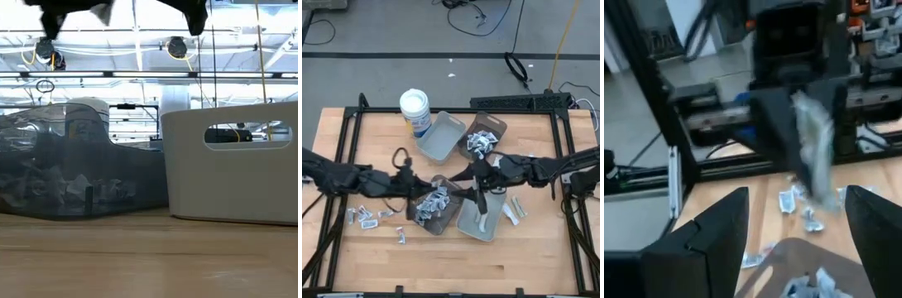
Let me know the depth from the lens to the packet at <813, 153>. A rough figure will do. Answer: 7 inches
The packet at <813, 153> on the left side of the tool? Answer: No
